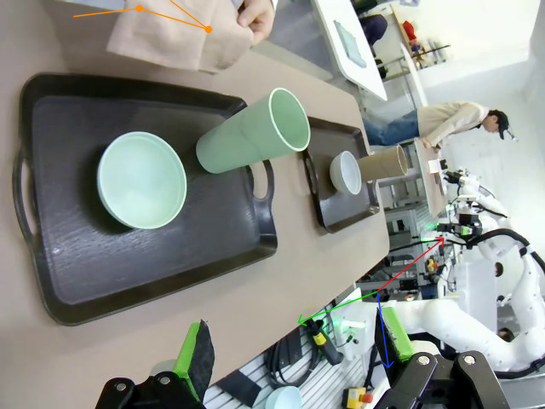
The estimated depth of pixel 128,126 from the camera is 40.7 cm.
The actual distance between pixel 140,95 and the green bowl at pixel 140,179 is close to 14.9 cm.
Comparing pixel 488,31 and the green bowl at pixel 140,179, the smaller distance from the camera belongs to the green bowl at pixel 140,179.
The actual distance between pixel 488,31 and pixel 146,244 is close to 453.6 cm.
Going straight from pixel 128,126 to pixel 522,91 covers 459.7 cm.
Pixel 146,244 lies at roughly 40.9 cm from the camera.
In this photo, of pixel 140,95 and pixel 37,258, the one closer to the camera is pixel 37,258.
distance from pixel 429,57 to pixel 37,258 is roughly 437.8 cm
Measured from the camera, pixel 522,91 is 287.1 cm away.
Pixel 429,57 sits 331.7 cm from the camera.
